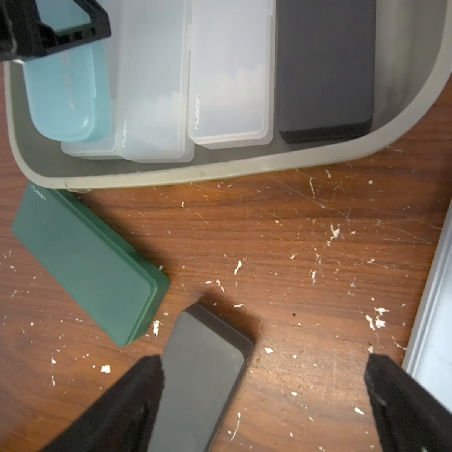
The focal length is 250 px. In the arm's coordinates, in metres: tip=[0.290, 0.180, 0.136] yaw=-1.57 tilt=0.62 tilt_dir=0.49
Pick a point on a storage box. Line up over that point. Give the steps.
Storage box: pixel (401, 41)
Going straight down, the gripper lands at: (299, 304)
Error right in the image ≈ 0.078 m
Error up in the image ≈ 0.188 m
Image right, in the arm's axes = (cos(yaw), sin(yaw)) = (cos(-1.57), sin(-1.57)) = (0.001, -1.000)
Image up, in the arm's axes = (-sin(yaw), cos(yaw)) = (1.000, 0.001)
Move = error right × image right + error up × image up = 0.078 × (0.001, -1.000) + 0.188 × (1.000, 0.001) = (0.188, -0.078) m
New position = tip + move = (0.290, 0.180) + (0.188, -0.078) = (0.478, 0.102) m
Distance to move = √(0.188² + (-0.078)²) = 0.204 m
Lined up before the move (within 0.02 m)? 0.204 ≥ 0.02, so no
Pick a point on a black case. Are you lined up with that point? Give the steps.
Black case: pixel (326, 30)
Going straight down, the gripper lands at: (299, 304)
Error right in the image ≈ 0.026 m
Error up in the image ≈ 0.181 m
Image right, in the arm's axes = (cos(yaw), sin(yaw)) = (cos(-1.57), sin(-1.57)) = (0.001, -1.000)
Image up, in the arm's axes = (-sin(yaw), cos(yaw)) = (1.000, 0.001)
Move = error right × image right + error up × image up = 0.026 × (0.001, -1.000) + 0.181 × (1.000, 0.001) = (0.181, -0.026) m
New position = tip + move = (0.290, 0.180) + (0.181, -0.026) = (0.471, 0.154) m
Distance to move = √(0.181² + (-0.026)²) = 0.183 m
Lined up (within 0.02 m)? 0.183 ≥ 0.02, so no
